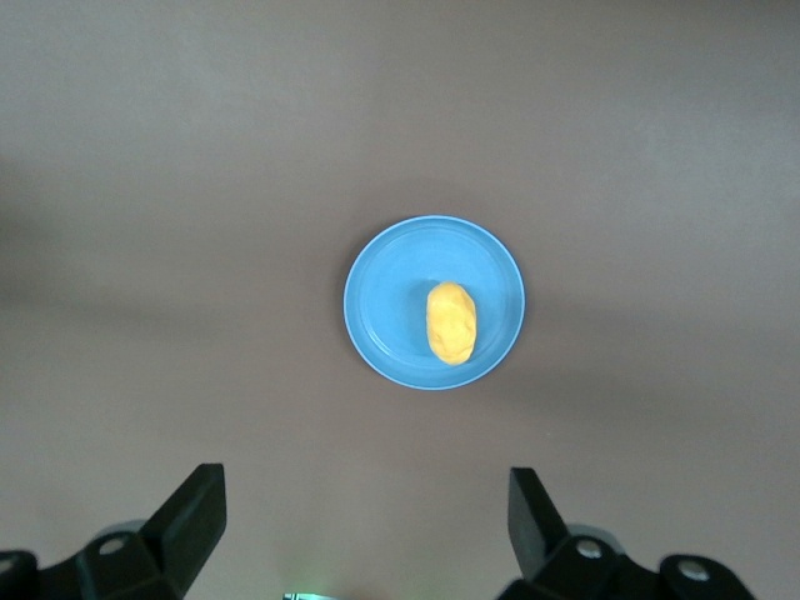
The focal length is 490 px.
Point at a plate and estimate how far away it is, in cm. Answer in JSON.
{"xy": [420, 253], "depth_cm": 52.9}
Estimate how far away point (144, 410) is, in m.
0.590
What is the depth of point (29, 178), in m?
0.522
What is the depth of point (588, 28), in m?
0.476
